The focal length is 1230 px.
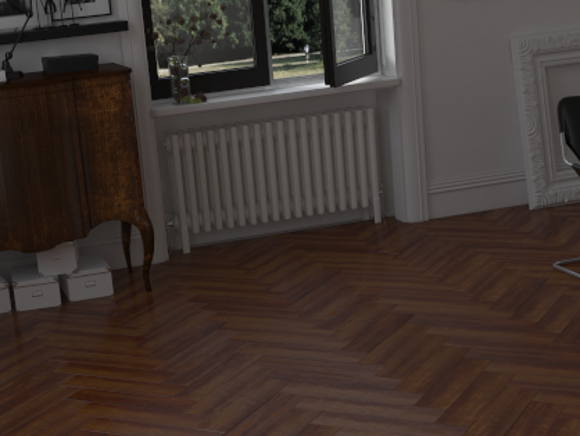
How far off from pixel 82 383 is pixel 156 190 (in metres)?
2.12

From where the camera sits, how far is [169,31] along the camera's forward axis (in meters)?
7.33

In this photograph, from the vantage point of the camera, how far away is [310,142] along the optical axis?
25.1 feet

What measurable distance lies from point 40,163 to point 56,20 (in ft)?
3.24

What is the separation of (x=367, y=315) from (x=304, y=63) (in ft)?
17.4

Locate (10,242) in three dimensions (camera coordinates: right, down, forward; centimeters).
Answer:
(-144, 12, 626)

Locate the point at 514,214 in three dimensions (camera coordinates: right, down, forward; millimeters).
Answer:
(1378, -19, 7730)

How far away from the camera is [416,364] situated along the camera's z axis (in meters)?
5.18

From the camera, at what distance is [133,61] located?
6982 millimetres

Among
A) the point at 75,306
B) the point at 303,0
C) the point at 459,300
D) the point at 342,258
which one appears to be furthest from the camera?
the point at 303,0

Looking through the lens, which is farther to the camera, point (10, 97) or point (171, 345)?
point (10, 97)

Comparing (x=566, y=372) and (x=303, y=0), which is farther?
(x=303, y=0)

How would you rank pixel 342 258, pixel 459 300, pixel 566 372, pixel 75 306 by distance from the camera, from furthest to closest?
1. pixel 342 258
2. pixel 75 306
3. pixel 459 300
4. pixel 566 372

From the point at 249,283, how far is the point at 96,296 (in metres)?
0.83

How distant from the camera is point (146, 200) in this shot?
7.14m

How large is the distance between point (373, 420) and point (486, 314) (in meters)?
1.34

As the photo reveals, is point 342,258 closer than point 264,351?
No

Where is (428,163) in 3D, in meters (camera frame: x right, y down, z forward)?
(0.85, -0.34, 7.72)

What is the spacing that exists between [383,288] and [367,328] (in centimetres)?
67

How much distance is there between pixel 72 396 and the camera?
510cm

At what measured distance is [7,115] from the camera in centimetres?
614

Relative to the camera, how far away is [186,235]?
24.3ft

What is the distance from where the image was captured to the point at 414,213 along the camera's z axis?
7728 millimetres
